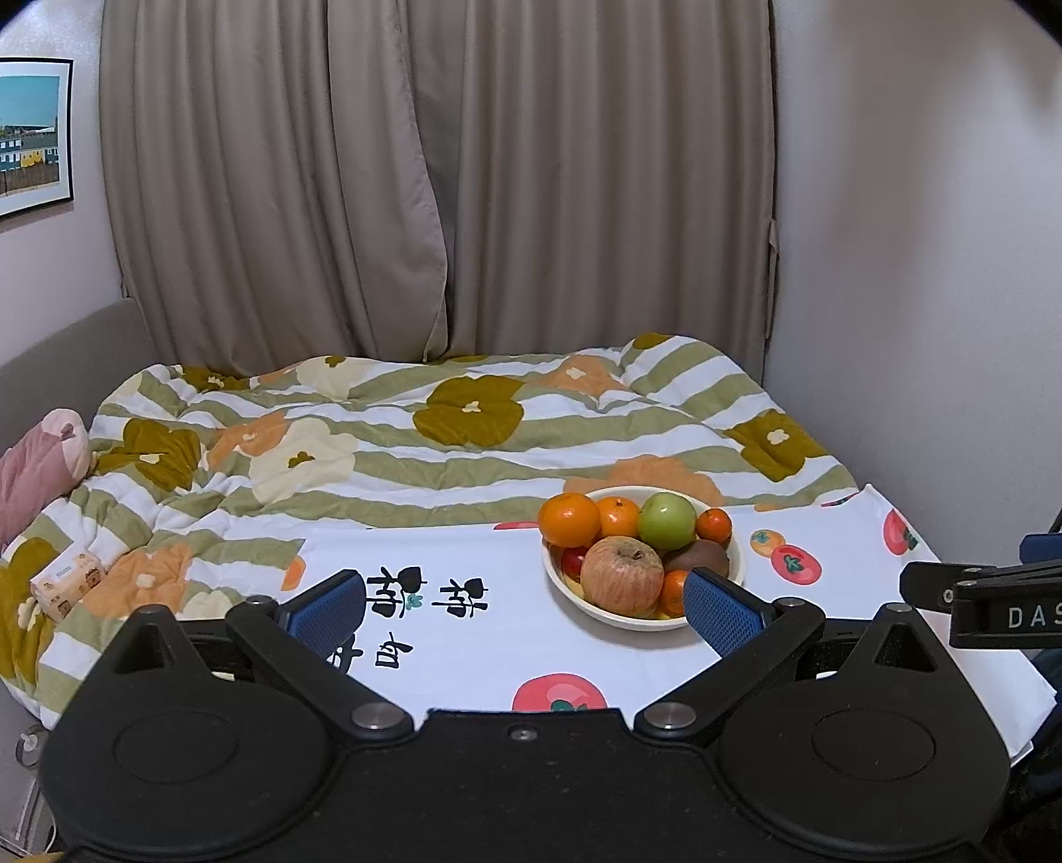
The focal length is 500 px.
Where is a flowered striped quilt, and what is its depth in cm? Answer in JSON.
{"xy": [465, 425], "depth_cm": 109.4}
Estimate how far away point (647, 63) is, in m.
1.049
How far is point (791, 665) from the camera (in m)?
0.077
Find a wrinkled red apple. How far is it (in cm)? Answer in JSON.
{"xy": [622, 575], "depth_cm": 38.9}
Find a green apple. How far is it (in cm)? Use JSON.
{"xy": [666, 520], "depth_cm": 43.5}
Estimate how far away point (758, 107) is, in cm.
108.8
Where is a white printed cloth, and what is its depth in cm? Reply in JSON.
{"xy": [465, 664], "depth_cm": 39.3}
